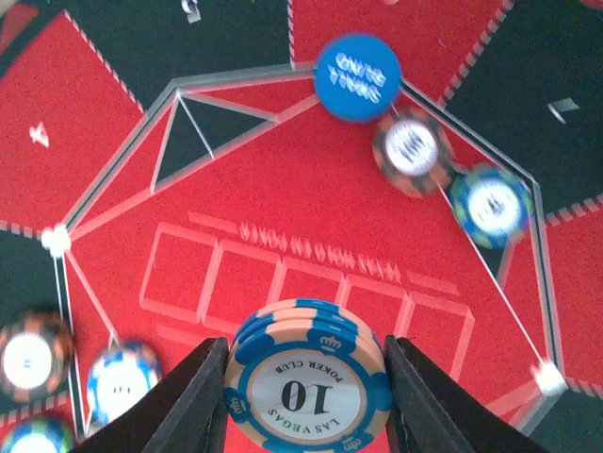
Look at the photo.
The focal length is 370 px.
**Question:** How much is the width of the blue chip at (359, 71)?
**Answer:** Looks like 0.05 m.

